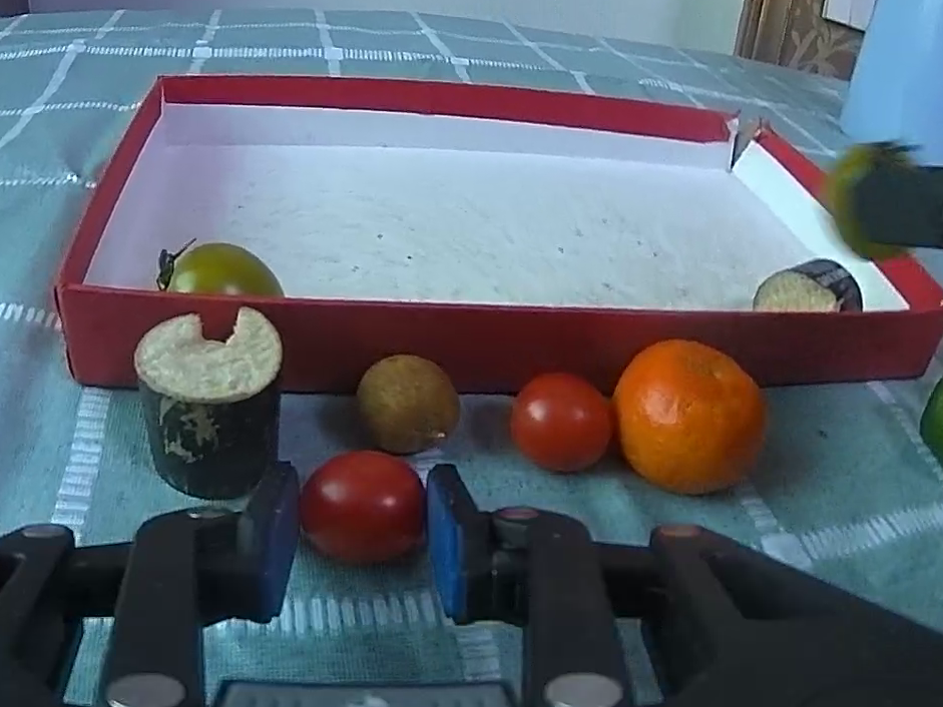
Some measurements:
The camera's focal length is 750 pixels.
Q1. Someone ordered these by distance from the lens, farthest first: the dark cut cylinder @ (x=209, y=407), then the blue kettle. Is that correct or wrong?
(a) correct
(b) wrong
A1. b

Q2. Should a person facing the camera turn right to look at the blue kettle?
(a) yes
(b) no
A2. b

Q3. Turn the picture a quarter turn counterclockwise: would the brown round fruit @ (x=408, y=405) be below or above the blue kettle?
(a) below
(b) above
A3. a

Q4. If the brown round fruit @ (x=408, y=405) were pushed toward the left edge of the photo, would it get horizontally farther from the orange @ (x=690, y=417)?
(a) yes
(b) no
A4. a

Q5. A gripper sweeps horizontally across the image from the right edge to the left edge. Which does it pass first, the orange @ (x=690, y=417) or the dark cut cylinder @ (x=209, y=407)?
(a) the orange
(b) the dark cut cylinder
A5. a

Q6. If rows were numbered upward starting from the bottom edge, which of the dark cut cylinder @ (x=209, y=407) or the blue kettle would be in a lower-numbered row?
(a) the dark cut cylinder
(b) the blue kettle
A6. a

